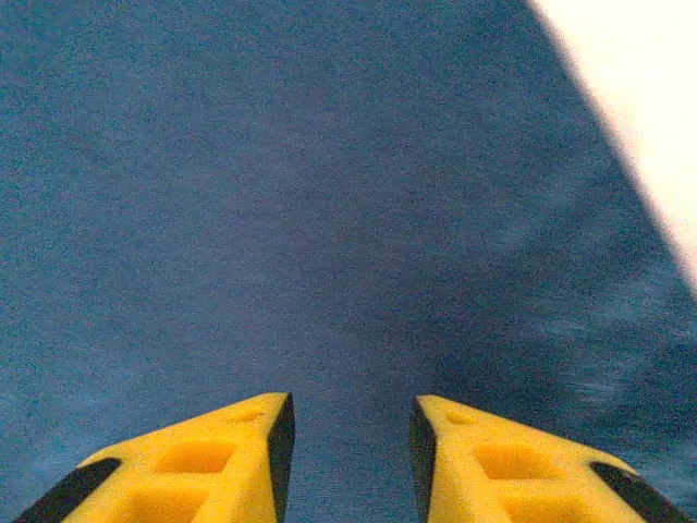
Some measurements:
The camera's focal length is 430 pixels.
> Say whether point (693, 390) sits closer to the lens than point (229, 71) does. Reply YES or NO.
YES
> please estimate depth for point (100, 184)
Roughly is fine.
6 inches
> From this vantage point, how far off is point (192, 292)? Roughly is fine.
5 inches
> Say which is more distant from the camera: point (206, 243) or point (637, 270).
point (206, 243)
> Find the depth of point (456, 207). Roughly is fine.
4 inches
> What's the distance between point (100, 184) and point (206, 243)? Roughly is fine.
2 inches
